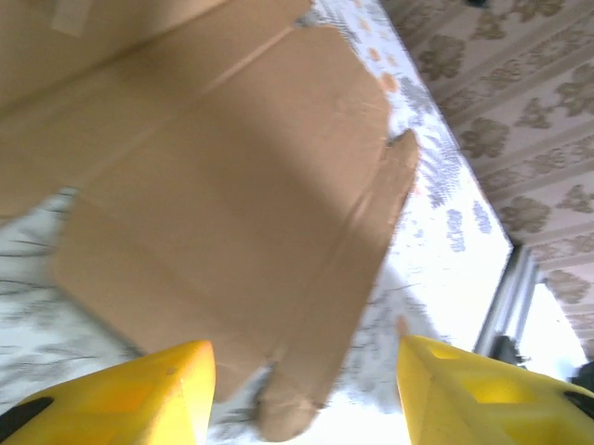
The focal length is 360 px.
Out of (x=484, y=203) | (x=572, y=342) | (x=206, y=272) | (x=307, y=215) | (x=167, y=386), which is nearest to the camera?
(x=167, y=386)

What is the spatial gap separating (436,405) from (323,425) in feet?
0.697

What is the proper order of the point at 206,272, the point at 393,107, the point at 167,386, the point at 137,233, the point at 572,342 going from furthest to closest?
the point at 572,342, the point at 393,107, the point at 206,272, the point at 137,233, the point at 167,386

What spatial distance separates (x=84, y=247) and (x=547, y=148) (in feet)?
1.900

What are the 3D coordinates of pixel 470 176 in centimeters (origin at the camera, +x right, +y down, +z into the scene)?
(25.8, -6.8, 53.3)

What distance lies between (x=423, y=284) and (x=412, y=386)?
1.033 feet

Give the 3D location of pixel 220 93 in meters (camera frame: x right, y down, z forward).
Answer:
(-0.059, -0.100, 0.280)

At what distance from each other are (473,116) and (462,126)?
0.023 meters

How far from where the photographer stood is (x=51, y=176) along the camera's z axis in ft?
0.626

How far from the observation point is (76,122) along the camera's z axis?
207 mm

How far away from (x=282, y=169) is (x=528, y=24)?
1.349 feet

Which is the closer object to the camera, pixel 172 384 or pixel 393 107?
pixel 172 384

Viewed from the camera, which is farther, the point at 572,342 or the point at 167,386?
the point at 572,342

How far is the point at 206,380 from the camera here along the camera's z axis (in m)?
0.088

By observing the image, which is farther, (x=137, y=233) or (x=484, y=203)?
(x=484, y=203)

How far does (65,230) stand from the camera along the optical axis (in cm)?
18.8

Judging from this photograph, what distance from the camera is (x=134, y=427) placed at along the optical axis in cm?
5.6

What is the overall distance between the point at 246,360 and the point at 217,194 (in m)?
0.112

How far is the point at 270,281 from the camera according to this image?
10.15 inches

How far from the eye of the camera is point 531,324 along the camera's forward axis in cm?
51.5

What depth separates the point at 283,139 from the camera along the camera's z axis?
0.309 metres

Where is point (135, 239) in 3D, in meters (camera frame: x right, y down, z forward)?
(-0.093, 0.010, 0.208)

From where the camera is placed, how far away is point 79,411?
2.42 inches
